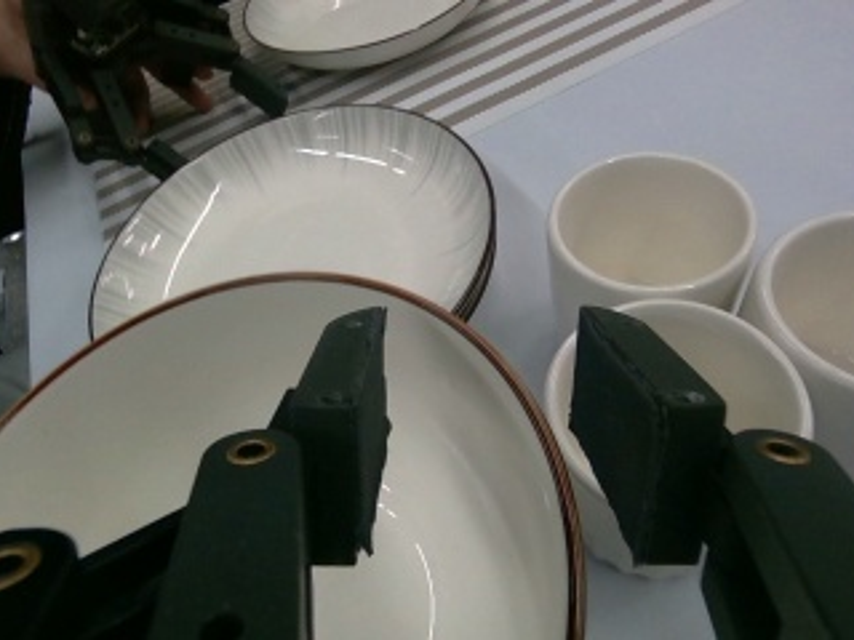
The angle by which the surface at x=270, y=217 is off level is 10°.
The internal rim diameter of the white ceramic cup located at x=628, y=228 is 5.7 cm.
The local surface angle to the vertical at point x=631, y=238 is 4°.
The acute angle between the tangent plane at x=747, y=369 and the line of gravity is 18°.
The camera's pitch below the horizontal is 52°.
